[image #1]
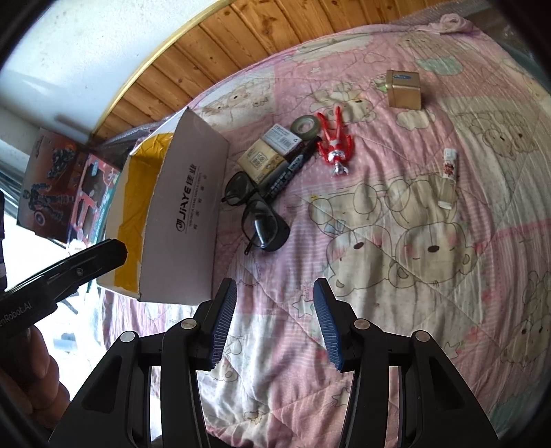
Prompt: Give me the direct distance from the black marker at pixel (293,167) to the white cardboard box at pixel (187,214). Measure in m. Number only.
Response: 0.164

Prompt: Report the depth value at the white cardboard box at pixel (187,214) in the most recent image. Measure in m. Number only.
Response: 0.292

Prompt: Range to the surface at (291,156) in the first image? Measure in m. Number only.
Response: 0.294

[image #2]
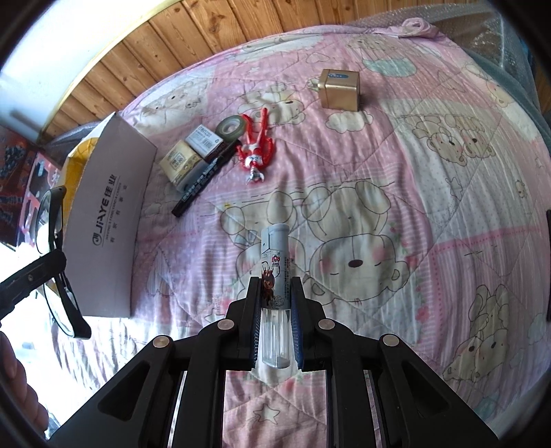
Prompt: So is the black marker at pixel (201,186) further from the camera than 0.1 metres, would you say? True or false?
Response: true

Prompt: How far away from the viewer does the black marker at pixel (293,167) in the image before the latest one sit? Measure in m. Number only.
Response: 0.285

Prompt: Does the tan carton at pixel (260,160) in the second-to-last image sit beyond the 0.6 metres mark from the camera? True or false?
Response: false

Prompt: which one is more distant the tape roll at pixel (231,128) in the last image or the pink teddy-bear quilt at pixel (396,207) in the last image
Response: tape roll

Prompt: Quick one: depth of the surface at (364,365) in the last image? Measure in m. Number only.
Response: 0.062

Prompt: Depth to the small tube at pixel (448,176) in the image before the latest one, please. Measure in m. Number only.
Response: 0.180

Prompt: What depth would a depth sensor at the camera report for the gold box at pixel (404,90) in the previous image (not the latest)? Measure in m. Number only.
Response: 0.202

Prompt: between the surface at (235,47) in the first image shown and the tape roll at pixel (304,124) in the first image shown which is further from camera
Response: surface at (235,47) in the first image shown

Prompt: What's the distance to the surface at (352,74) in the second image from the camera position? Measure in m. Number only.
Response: 0.212

